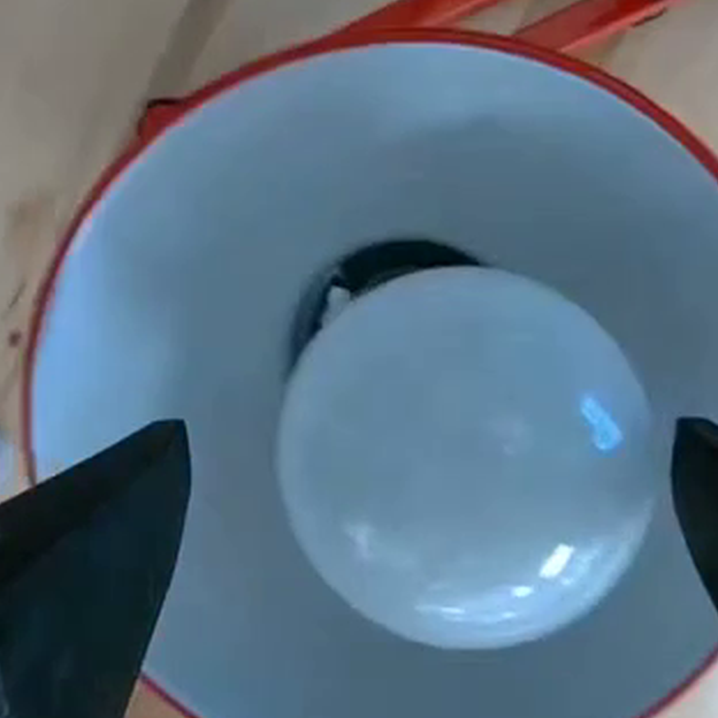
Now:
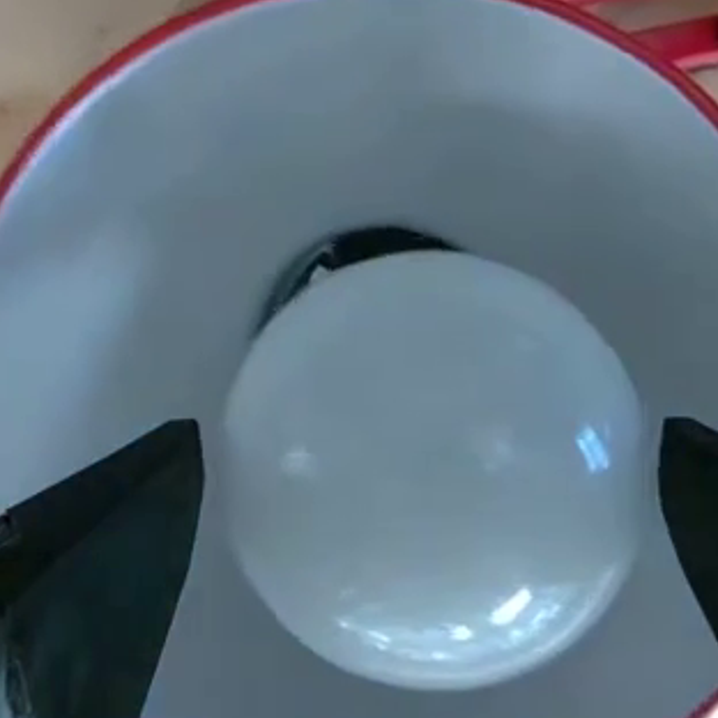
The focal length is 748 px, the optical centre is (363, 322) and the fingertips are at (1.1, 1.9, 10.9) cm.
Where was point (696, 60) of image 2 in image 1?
[638, 16]
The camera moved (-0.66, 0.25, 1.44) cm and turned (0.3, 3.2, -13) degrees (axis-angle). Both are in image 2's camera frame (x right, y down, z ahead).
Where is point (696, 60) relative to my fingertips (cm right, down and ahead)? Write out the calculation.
Same point in image 1: (638, 16)
Lens distortion: small
Without the rotation = (638, 16) rotated by (-0.3, -3.2, 13) degrees = (651, 90)
Disparity in x = 651 - 696 = -45 px
Pixels from centre = 651 - 363 = 288 px
Depth = (focal length * move right - pixels from centre * move ahead) / disparity = (748 * (-0.66) - 288 * 1.44) / (-45) = (-493.68 - 414.72) / (-45) = -908.4 / (-45) = 20.2 cm
Right of the camera = (x - centre x) * depth / focal length = (696 - 363) * 20.2 / 748 = 9.0 cm
Down from the camera = (y - centre y) * depth / focal length = (60 - 322) * 20.2 / 748 = -7.1 cm
From the fingertips = (right, down, depth) - fingertips = (9.0, -7.1, 20.2) - (1.1, 1.9, 10.9) = (7.9, -9.0, 9.3) cm
Between the fingers? no
